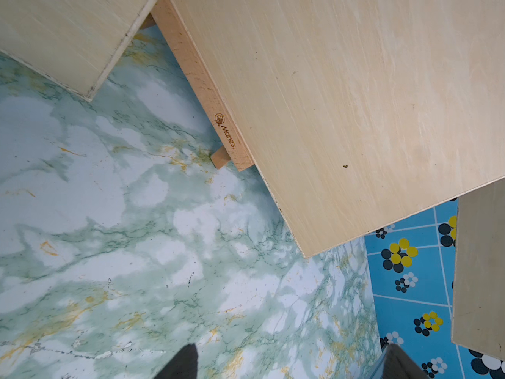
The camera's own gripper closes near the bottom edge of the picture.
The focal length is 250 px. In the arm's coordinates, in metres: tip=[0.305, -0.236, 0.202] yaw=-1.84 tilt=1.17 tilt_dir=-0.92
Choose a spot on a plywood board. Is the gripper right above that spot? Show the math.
Plywood board: pixel (370, 95)
Going straight down, the gripper lands at: (88, 336)
Error right in the image ≈ 0.142 m
Error up in the image ≈ 0.220 m
Image right, in the arm's axes = (cos(yaw), sin(yaw)) = (cos(-1.84), sin(-1.84)) = (-0.266, -0.964)
Image up, in the arm's axes = (-sin(yaw), cos(yaw)) = (0.964, -0.266)
Move = error right * image right + error up * image up = 0.142 * (-0.266, -0.964) + 0.220 * (0.964, -0.266) = (0.174, -0.195) m
Goal = tip + move = (0.305, -0.236) + (0.174, -0.195) = (0.479, -0.431) m
Length of the move = sqrt(0.174^2 + (-0.195)^2) = 0.261 m
Lined up (within 0.02 m)? 0.261 >= 0.02, so no
